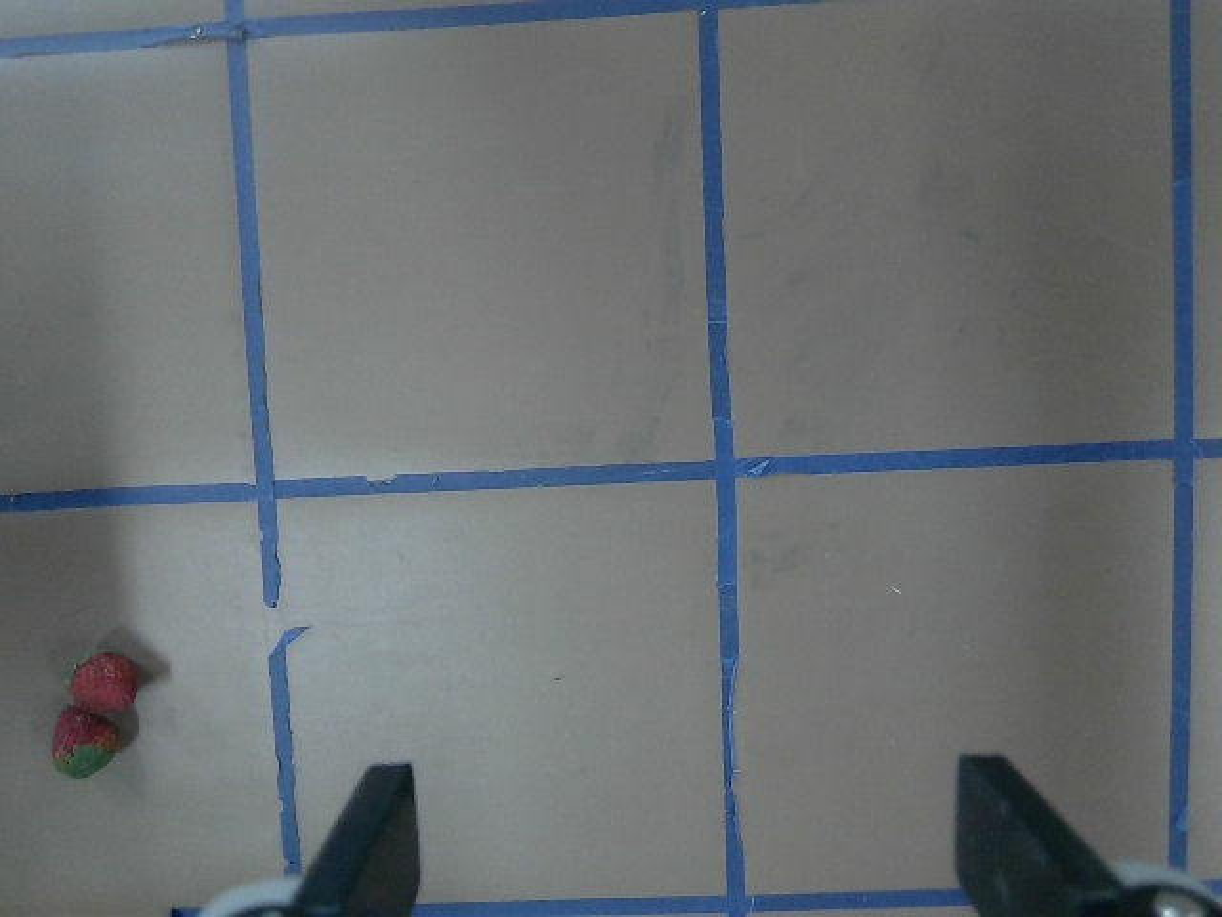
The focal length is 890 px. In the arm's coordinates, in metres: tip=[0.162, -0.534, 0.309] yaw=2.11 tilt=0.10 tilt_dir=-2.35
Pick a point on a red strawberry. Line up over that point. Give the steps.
Red strawberry: at (86, 744)
Spot straight below the gripper: (657, 563)
Gap right in the picture ≈ -0.300 m
Gap up in the picture ≈ -0.088 m
Picture right, in the arm's axes = (cos(yaw), sin(yaw)) = (cos(2.11), sin(2.11)) = (-0.513, 0.858)
Picture up, in the arm's axes = (-sin(yaw), cos(yaw)) = (-0.858, -0.513)
Move = gap right · picture right + gap up · picture up = -0.300 · (-0.513, 0.858) + (-0.088) · (-0.858, -0.513) = (0.229, -0.212) m
New position = tip + move = (0.162, -0.534) + (0.229, -0.212) = (0.391, -0.746) m
Length of the move = √(0.229² + (-0.212)²) = 0.312 m
Lined up to begin with (within 0.02 m)? 0.312 ≥ 0.02, so no
